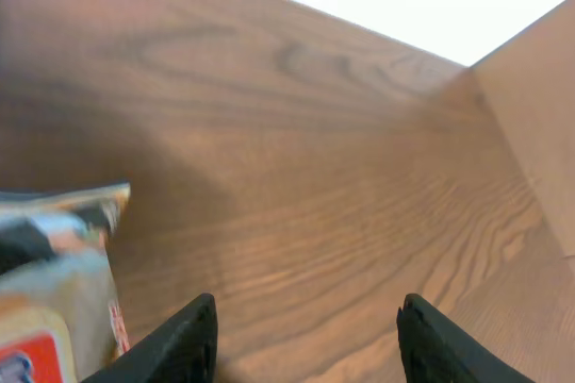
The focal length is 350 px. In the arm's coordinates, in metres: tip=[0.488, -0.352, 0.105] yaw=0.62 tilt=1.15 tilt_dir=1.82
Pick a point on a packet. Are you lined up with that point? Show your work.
Packet: pixel (44, 333)
Spot straight below the gripper: (164, 350)
Error right in the image ~ -0.054 m
Error up in the image ~ -0.007 m, ignoring height (the point only appears above the landing spot because of the viewpoint)
Image right, in the arm's axes = (cos(yaw), sin(yaw)) = (cos(0.62), sin(0.62)) = (0.814, 0.581)
Image up, in the arm's axes = (-sin(yaw), cos(yaw)) = (-0.581, 0.814)
Move = error right * image right + error up * image up = -0.054 * (0.814, 0.581) + (-0.007) * (-0.581, 0.814) = (-0.040, -0.037) m
Goal = tip + move = (0.488, -0.352) + (-0.040, -0.037) = (0.448, -0.389) m
Distance to move = sqrt((-0.040)**2 + (-0.037)**2) = 0.054 m
Lined up (within 0.02 m)? 0.054 >= 0.02, so no
